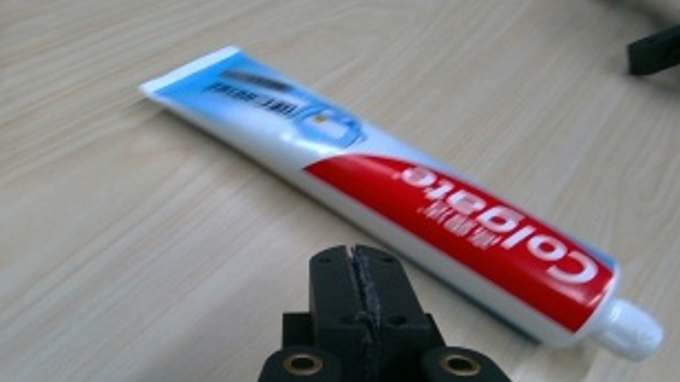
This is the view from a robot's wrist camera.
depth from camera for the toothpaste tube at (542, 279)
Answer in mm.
157 millimetres

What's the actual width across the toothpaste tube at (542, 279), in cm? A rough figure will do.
3 centimetres

